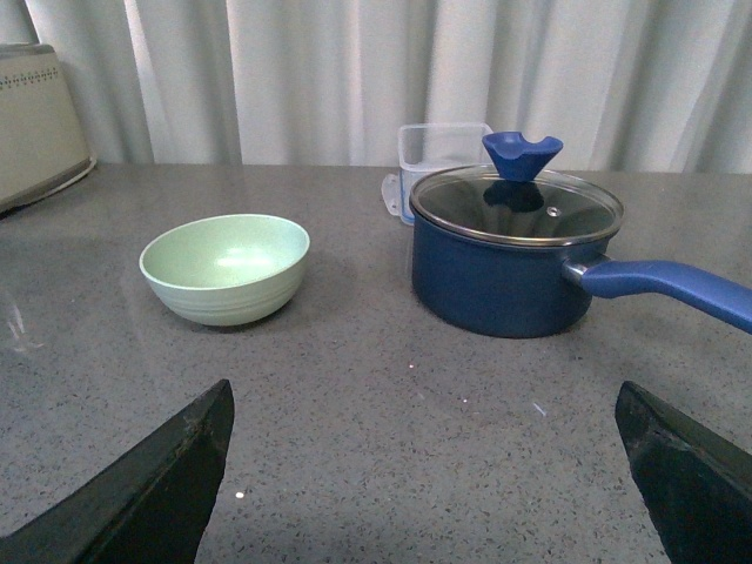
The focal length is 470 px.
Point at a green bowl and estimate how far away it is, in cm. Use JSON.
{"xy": [226, 269], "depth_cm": 42.8}
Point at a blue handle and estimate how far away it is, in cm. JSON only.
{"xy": [703, 290], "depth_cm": 24.9}
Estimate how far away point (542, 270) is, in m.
0.326
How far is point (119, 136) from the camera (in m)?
0.764
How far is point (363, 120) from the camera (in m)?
0.729
